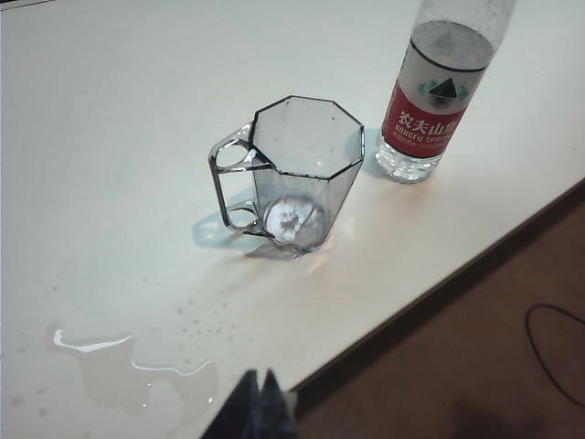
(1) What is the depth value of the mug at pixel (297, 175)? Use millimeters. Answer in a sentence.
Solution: From the viewpoint of this photo, the mug at pixel (297, 175) is 265 mm away.
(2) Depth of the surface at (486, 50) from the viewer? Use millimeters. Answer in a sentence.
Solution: In this image, the depth of the surface at (486, 50) is roughly 305 mm.
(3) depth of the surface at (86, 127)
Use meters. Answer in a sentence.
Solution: The range from the camera to the surface at (86, 127) is 0.408 m.
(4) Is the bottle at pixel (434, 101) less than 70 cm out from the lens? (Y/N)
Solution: Y
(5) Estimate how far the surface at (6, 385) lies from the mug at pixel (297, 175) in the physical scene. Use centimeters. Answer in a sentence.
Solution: The Euclidean distance from the mug at pixel (297, 175) to the surface at (6, 385) measures 23.4 cm.
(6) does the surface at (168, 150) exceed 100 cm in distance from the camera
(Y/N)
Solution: N
